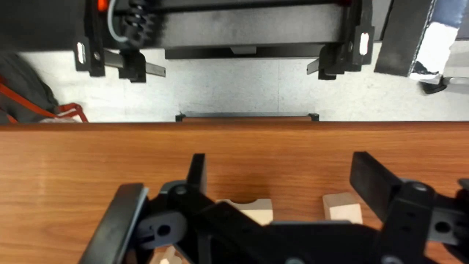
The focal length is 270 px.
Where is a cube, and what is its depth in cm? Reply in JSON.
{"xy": [343, 211], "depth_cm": 26.7}
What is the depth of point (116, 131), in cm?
30.8
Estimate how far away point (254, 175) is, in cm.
30.0
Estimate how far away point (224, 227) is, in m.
0.085
